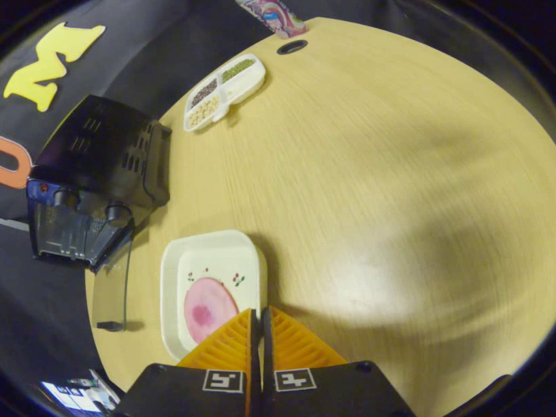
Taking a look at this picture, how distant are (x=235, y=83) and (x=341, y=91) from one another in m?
0.17

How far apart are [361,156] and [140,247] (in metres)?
0.34

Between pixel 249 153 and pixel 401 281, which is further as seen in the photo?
pixel 249 153

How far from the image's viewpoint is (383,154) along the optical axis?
145 mm

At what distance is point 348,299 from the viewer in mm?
127

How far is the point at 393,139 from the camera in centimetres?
14.4

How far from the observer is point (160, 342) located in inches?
8.45

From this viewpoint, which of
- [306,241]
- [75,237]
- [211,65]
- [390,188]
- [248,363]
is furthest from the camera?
[211,65]

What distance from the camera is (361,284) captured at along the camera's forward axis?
12.6 centimetres

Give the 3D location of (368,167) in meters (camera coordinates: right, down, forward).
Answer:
(0.067, -0.035, 0.149)

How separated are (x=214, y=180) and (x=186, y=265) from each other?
0.11m

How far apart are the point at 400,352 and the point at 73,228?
0.62m

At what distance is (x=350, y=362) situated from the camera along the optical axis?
0.11 metres

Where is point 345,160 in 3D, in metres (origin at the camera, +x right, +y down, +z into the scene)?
(0.052, -0.042, 0.160)

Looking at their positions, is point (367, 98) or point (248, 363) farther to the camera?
point (367, 98)

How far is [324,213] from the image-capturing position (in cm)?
15.7

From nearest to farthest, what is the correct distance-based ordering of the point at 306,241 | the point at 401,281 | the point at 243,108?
the point at 401,281 → the point at 306,241 → the point at 243,108

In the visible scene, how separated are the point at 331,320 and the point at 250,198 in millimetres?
136

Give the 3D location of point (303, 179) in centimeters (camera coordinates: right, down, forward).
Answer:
(2.1, -2.6, 17.6)

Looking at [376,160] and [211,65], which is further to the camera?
[211,65]

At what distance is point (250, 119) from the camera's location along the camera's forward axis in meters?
0.24

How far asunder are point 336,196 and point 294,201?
0.114 feet

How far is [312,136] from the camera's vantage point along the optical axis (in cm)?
18.4
